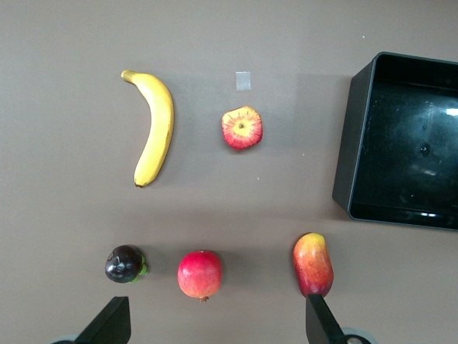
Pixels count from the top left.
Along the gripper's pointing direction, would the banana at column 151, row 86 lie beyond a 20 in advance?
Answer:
no
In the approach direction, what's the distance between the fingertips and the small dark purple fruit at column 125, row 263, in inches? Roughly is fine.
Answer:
Estimated 13 in.
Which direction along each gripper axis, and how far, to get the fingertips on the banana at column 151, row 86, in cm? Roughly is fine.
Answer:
The TCP reaches the banana at column 151, row 86 after a tool-frame translation of 13 cm to the left, 20 cm up and 33 cm forward.
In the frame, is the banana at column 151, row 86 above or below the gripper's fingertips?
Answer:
In the frame, the banana at column 151, row 86 is above the gripper's fingertips.
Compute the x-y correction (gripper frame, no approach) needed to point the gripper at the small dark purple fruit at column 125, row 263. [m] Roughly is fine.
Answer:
Move the gripper 0.18 m to the left and 0.09 m down.
